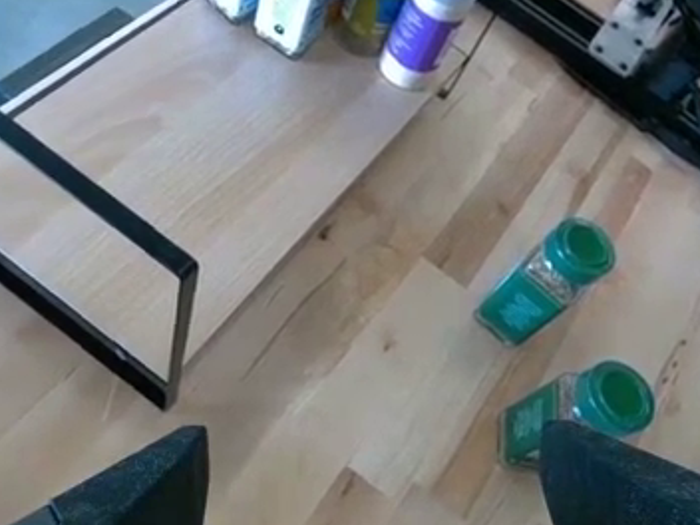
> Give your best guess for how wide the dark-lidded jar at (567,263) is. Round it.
4cm
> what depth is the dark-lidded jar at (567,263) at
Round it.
41cm
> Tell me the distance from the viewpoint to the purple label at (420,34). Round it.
48cm
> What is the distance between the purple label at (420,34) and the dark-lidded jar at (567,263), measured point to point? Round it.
21cm
